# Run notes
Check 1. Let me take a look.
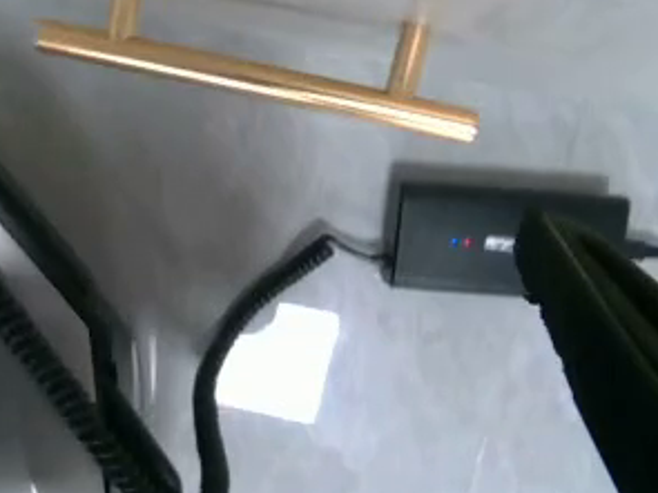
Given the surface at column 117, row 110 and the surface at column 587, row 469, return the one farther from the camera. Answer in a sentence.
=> The surface at column 587, row 469 is further away.
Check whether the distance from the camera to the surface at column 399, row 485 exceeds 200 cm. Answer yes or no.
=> No.
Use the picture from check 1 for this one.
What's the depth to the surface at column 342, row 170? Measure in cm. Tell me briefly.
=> Estimated at 72.6 cm.
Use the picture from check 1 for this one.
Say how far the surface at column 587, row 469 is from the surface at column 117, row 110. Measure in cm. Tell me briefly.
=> Around 62.9 cm, point to point.
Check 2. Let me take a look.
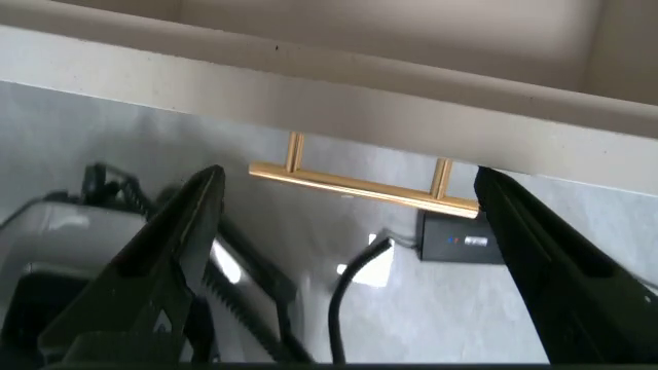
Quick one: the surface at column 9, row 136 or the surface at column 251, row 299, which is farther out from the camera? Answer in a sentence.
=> The surface at column 9, row 136 is more distant.
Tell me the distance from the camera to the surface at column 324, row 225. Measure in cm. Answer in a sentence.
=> The camera is 70.8 cm from the surface at column 324, row 225.
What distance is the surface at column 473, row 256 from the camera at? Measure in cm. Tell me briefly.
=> About 67.7 cm from the camera.
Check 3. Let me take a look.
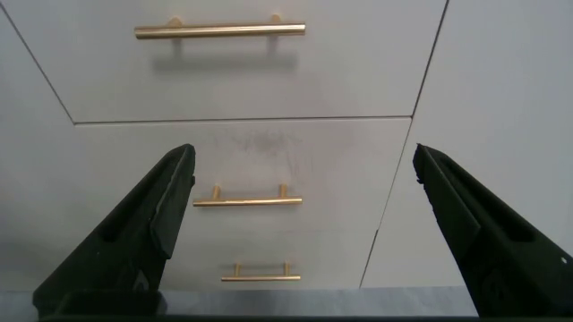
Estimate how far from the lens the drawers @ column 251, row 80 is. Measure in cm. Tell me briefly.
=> Estimated at 30.6 cm.
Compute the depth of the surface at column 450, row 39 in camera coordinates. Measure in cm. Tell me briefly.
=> About 28.3 cm.
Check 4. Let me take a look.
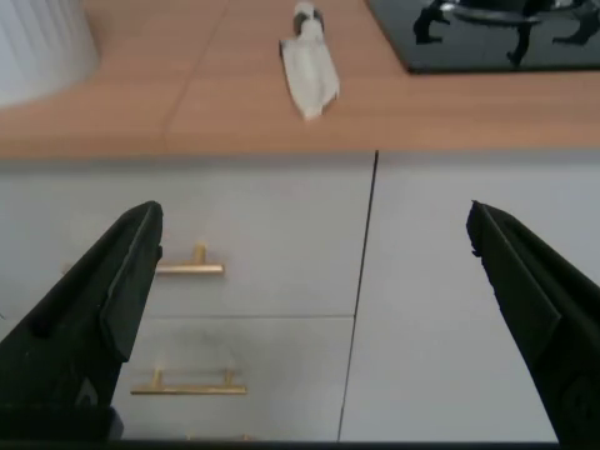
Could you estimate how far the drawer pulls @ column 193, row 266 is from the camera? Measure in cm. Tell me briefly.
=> Somewhere near 37.2 cm.
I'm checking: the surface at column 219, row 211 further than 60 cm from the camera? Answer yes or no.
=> No.
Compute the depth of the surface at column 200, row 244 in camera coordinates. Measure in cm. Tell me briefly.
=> Somewhere near 38.8 cm.
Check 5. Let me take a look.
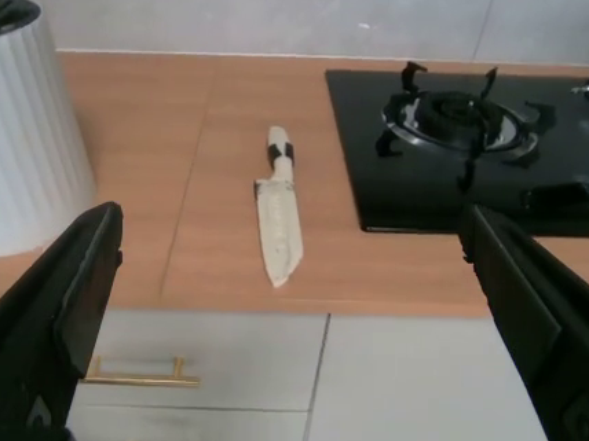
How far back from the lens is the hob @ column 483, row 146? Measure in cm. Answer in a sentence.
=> I'd estimate 63.8 cm.
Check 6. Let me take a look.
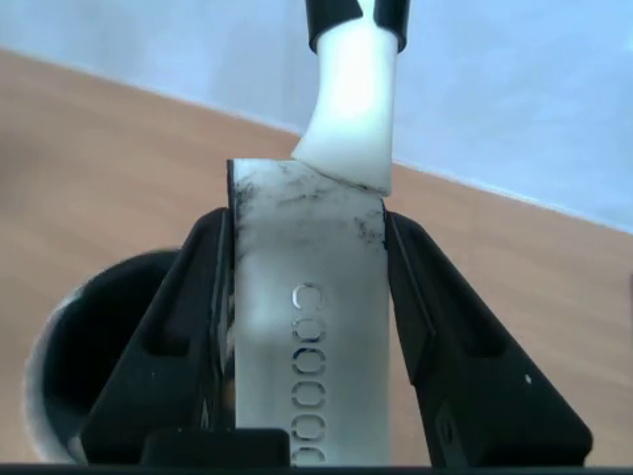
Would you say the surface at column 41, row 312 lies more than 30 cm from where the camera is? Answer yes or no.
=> Yes.
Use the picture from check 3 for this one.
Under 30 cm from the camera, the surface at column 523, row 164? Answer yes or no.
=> No.
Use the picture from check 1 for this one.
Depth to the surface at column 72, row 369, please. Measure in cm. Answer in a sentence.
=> I'd estimate 47.3 cm.
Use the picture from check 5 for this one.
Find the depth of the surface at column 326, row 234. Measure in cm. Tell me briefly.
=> Approximately 48.5 cm.
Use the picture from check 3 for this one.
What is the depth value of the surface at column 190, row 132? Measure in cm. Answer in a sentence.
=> It's 34.8 cm away.
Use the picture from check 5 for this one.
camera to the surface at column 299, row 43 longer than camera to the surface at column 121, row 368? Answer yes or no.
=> Yes.
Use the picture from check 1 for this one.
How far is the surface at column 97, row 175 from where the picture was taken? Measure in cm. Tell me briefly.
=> 69.7 cm or so.
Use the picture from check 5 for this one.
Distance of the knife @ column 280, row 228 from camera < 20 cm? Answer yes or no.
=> No.
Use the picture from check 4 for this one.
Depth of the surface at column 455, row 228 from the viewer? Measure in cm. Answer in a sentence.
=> It's 38.5 cm away.
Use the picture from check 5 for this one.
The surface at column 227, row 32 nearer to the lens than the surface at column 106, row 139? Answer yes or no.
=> No.
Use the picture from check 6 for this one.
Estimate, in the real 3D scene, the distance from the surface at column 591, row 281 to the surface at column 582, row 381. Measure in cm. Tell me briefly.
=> About 15.5 cm apart.
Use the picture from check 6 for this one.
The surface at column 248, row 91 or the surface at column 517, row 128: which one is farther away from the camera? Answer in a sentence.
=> The surface at column 248, row 91 is further away.
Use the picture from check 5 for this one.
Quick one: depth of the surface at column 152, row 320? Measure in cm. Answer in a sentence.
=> The camera is 43.0 cm from the surface at column 152, row 320.
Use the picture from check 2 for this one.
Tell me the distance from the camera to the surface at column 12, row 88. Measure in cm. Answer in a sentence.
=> It's 69.5 cm away.
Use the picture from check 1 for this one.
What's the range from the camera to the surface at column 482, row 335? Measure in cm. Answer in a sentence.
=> I'd estimate 78.8 cm.
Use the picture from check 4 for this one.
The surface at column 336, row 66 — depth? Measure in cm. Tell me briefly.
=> Roughly 38.1 cm from the viewpoint.
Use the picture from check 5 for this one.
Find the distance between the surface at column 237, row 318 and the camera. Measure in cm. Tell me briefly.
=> About 43.9 cm from the camera.
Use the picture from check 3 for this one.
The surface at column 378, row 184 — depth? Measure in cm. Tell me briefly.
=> About 42.5 cm from the camera.
